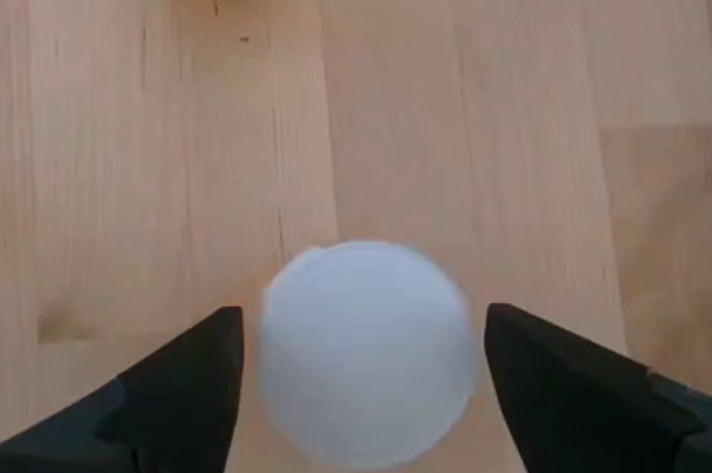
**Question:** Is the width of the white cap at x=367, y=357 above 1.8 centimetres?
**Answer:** Yes

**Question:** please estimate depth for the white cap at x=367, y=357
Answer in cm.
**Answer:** Roughly 10.9 centimetres

